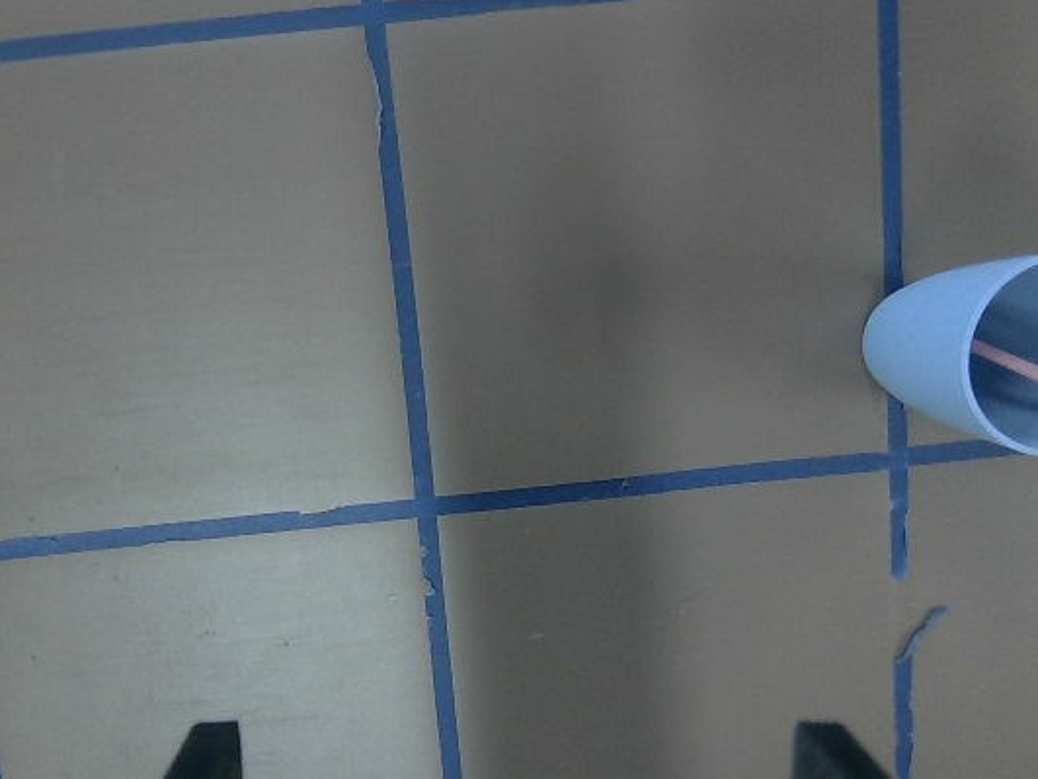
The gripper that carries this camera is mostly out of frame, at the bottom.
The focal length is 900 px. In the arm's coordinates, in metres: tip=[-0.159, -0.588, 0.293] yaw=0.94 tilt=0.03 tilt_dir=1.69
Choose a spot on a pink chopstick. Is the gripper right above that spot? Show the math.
Pink chopstick: at (996, 356)
Spot straight below the gripper: (457, 478)
Offset right in the image ~ 0.254 m
Offset up in the image ~ 0.057 m
Image right, in the arm's axes = (cos(yaw), sin(yaw)) = (cos(0.94), sin(0.94)) = (0.590, 0.808)
Image up, in the arm's axes = (-sin(yaw), cos(yaw)) = (-0.808, 0.590)
Move = offset right * image right + offset up * image up = 0.254 * (0.590, 0.808) + 0.057 * (-0.808, 0.590) = (0.104, 0.239) m
New position = tip + move = (-0.159, -0.588) + (0.104, 0.239) = (-0.055, -0.349) m
Distance to move = sqrt(0.104**2 + 0.239**2) = 0.261 m
Lined up (within 0.02 m)? 0.261 >= 0.02, so no
